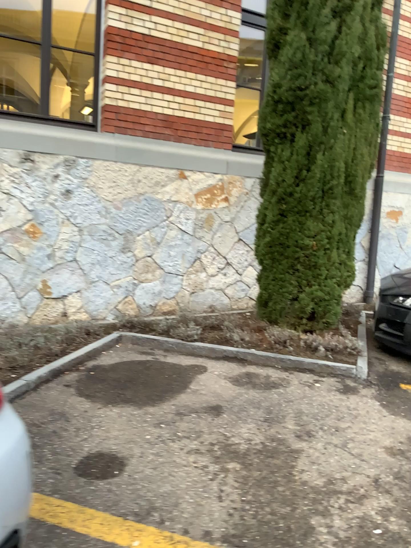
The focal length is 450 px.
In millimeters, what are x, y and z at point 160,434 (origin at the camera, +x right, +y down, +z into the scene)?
(-263, 991, 2693)

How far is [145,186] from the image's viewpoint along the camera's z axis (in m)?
4.91

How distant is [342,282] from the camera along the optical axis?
421 cm

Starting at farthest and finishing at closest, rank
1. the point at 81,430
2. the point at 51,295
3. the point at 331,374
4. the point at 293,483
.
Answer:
the point at 51,295, the point at 331,374, the point at 81,430, the point at 293,483

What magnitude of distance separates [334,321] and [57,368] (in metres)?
2.49

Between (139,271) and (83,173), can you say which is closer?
(83,173)

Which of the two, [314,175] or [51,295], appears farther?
[51,295]

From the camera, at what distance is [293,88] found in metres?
3.93

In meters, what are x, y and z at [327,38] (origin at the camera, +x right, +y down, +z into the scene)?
(1.04, -1.93, 3.81)

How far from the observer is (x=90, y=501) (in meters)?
2.06

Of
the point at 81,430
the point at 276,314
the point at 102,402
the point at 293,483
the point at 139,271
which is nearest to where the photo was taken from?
the point at 293,483

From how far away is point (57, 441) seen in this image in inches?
100

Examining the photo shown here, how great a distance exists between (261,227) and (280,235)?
0.23 meters

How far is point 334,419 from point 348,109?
2.60 m

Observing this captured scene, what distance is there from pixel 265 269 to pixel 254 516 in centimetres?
250

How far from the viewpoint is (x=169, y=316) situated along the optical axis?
471cm

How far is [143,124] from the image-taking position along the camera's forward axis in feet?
16.1

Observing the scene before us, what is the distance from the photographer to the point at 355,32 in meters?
3.88

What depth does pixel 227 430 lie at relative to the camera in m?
2.79

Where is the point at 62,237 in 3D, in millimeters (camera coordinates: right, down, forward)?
(-1447, -308, 4590)

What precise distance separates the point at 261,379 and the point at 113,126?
2999mm

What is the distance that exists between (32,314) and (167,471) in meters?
2.62

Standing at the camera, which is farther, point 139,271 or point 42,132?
point 139,271
